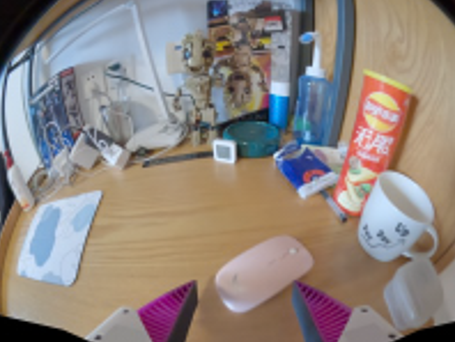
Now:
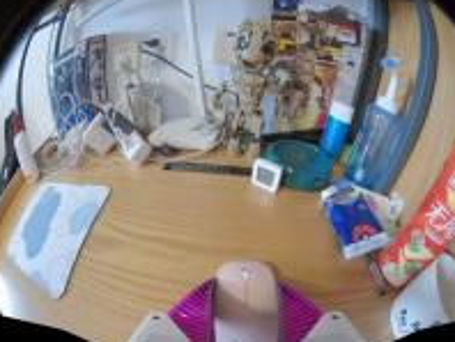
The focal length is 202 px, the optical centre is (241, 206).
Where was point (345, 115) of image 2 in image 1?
[284, 90]
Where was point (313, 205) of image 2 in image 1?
[269, 166]
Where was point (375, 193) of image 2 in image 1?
[323, 147]
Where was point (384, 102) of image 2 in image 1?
[312, 70]
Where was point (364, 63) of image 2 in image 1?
[294, 43]
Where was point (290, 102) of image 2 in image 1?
[236, 91]
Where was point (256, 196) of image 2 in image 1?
[220, 169]
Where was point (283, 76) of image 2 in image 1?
[226, 72]
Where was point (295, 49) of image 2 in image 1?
[231, 47]
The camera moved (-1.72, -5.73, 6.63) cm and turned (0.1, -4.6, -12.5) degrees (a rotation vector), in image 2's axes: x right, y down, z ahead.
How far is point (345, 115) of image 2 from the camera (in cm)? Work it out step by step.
Match in image 1: (284, 90)
Lens distortion: too large to triangulate
Depth ≈ 31.0 cm
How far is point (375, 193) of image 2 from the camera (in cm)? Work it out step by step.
Match in image 1: (323, 147)
Lens distortion: too large to triangulate
Depth ≈ 30.5 cm
